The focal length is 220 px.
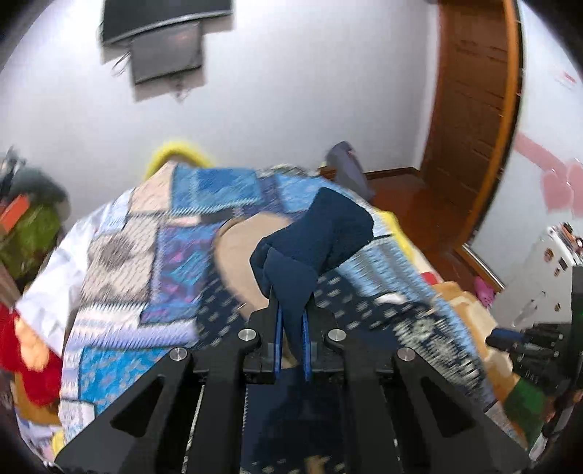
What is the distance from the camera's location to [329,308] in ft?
1.04

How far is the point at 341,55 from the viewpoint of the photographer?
1.13 m

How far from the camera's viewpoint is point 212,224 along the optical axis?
0.54 meters

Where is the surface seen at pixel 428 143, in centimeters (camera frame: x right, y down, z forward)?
(131.7, -88.5, 173.9)

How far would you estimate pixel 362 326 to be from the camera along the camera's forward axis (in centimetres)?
29.9

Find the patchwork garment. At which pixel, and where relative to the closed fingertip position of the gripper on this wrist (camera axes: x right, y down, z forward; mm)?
(175,226), offset (-296, -55, 382)

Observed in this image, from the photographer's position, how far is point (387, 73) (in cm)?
130.5

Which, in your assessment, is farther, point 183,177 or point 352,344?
point 183,177

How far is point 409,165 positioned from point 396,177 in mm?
252

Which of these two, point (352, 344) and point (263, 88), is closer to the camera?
point (352, 344)

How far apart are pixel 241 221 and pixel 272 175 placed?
235 mm

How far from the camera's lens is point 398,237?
0.48m

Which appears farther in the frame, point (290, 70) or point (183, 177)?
point (290, 70)

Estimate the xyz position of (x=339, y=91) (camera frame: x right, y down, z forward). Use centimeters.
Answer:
(33.0, -100.1, 130.8)

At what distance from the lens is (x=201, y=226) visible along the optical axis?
0.54 m

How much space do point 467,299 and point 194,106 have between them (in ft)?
4.73

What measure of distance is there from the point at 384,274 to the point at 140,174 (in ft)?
4.67

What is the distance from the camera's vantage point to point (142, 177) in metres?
1.15
